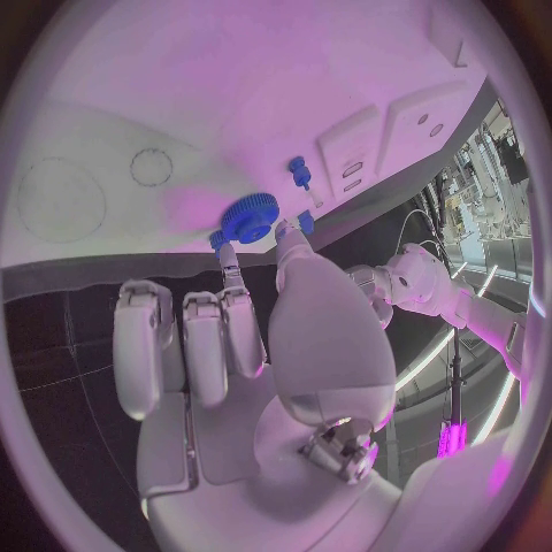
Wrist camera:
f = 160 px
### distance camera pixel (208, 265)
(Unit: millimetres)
251 mm

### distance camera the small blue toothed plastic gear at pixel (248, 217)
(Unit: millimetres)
140 mm

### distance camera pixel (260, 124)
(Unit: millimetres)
72 mm

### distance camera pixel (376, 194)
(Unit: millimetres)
264 mm

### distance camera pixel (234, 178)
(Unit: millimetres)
105 mm

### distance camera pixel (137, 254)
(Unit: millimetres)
122 mm

